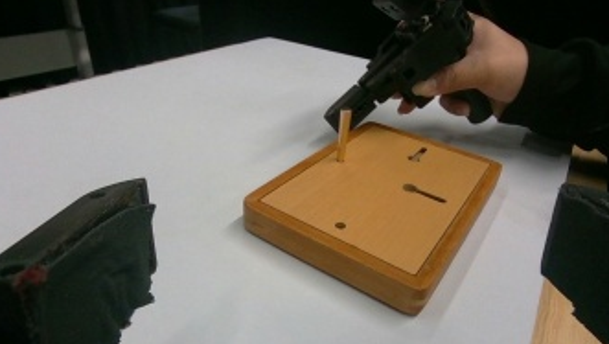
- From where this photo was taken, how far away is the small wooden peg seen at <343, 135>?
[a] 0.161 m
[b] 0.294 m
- [b] 0.294 m
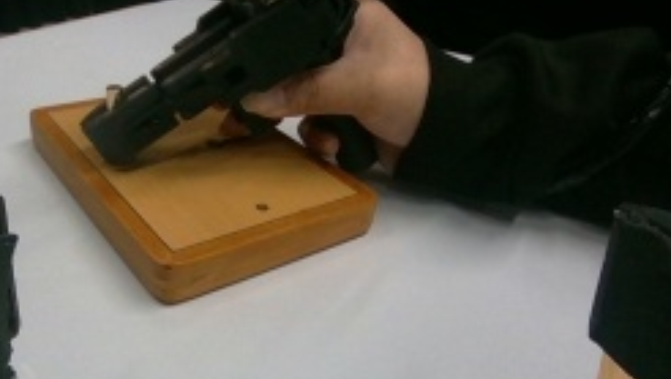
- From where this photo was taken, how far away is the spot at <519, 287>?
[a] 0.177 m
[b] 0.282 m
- [b] 0.282 m
